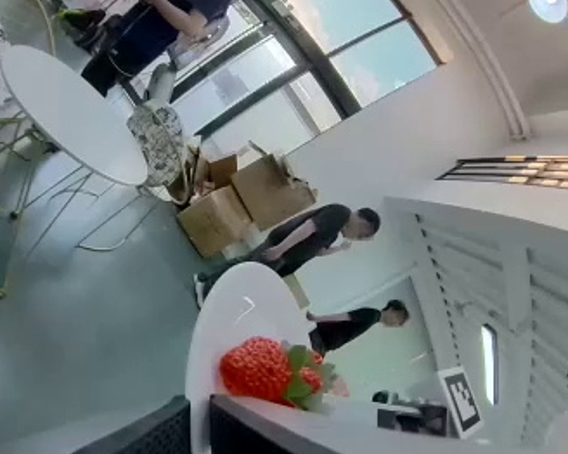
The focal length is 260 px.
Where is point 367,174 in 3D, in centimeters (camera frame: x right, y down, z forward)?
(120.4, -75.6, 389.2)

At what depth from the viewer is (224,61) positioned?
3.70m

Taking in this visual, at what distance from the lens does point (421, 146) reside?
388.3 centimetres

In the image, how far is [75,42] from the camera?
2.70 meters

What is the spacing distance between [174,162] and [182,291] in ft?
3.90

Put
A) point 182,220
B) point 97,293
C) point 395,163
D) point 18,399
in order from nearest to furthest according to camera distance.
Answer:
point 18,399, point 97,293, point 182,220, point 395,163

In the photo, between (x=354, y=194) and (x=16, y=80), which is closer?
(x=16, y=80)

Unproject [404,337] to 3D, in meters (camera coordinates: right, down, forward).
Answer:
(2.129, 1.769, 4.277)

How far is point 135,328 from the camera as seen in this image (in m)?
1.16

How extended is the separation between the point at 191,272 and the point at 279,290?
2.22 metres

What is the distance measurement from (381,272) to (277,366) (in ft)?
14.16

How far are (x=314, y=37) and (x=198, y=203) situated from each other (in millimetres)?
3221

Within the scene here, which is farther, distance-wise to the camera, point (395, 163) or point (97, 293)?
point (395, 163)

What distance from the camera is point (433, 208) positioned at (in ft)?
9.85

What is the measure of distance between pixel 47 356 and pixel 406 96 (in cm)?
479.0

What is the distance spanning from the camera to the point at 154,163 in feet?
3.56

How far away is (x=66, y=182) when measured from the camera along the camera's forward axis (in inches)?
47.72

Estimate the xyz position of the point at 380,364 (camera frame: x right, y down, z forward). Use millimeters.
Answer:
(1800, 2313, 4311)

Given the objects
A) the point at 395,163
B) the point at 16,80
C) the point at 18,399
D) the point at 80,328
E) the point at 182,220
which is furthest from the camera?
the point at 395,163

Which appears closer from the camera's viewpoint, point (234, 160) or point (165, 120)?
point (165, 120)

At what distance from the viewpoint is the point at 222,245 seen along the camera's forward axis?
2740 millimetres

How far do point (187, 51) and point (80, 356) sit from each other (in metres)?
1.72

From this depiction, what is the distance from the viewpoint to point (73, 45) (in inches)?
103.19
